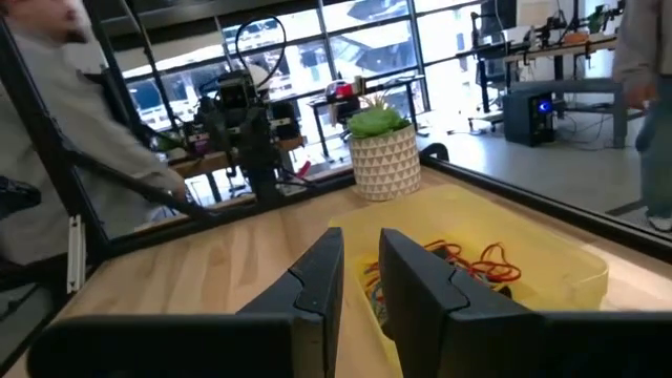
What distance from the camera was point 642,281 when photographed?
32.1cm

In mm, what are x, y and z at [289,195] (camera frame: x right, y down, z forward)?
(-101, 18, 760)

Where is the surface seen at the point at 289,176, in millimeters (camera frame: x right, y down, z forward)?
(-108, -26, 813)

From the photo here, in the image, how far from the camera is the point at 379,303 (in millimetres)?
376

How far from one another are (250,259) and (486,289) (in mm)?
522

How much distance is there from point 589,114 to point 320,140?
2.93m

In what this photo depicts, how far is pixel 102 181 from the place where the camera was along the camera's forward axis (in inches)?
28.21

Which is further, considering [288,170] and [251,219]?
[288,170]

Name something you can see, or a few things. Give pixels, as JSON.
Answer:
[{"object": "bands", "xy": [461, 257]}]

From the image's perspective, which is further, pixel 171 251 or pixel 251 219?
pixel 251 219

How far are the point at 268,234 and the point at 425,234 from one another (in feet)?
0.95

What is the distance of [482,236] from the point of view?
0.46m

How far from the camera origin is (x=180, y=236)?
72.8 centimetres

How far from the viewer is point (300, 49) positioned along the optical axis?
4.26 meters

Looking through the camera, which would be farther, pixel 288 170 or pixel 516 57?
pixel 516 57

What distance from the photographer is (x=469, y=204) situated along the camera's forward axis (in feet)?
1.56

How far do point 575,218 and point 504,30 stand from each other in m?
3.85

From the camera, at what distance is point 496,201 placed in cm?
54.8
